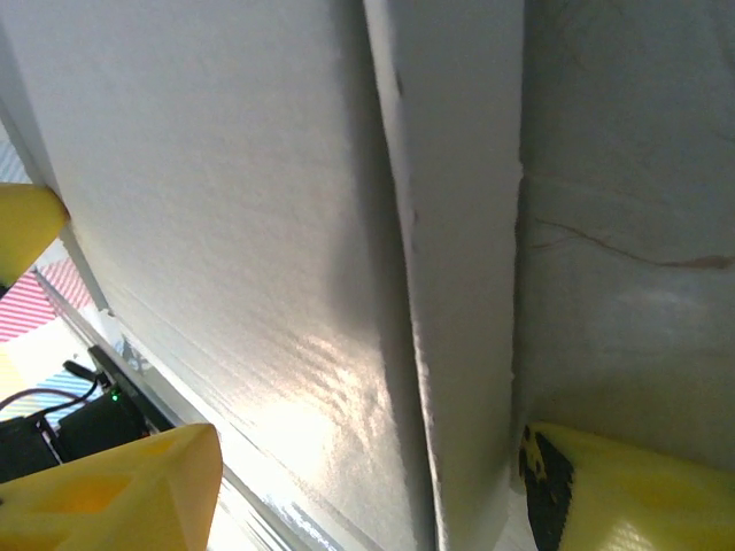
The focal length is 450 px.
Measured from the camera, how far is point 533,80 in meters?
0.064

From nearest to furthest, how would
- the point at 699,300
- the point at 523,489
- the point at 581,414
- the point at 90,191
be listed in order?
the point at 699,300, the point at 581,414, the point at 523,489, the point at 90,191

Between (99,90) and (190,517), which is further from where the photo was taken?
(99,90)

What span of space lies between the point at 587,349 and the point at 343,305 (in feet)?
0.141

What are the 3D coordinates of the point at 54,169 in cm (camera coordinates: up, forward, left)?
(4.5, 18.4, 12.7)

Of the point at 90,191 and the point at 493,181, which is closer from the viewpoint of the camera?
the point at 493,181

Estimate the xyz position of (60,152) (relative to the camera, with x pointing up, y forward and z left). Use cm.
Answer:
(4.6, 16.6, 11.2)

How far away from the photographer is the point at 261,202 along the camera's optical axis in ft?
0.278

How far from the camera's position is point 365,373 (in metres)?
0.086

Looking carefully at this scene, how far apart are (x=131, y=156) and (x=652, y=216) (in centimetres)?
12.0

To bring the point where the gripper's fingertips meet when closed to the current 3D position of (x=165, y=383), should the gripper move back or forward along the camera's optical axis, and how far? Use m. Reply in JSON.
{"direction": "forward", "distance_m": 0.242}

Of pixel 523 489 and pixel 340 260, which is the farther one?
pixel 523 489

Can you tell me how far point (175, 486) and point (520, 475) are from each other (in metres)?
0.074

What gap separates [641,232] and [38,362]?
32.45 inches

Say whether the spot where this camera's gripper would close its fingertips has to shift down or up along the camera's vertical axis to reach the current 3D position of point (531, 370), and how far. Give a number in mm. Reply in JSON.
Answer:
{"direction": "up", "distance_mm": 17}

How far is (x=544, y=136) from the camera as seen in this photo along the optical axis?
66 mm

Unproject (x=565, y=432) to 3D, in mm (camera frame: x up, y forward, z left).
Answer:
(-29, 83, -37)

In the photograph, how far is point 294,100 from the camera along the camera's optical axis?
0.214 feet

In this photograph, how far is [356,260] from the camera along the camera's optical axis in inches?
2.84

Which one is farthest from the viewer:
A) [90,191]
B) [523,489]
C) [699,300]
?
[90,191]

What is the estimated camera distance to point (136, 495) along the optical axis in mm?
64

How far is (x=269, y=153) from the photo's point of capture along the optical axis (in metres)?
0.076

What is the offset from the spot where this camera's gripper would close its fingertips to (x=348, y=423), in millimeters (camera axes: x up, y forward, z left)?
(2, 10, 5)

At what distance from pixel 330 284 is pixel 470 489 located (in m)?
0.053

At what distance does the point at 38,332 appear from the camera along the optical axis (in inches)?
26.26

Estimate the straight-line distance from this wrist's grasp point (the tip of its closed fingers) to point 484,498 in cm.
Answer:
2.9

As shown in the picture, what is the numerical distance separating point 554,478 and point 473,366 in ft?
0.078
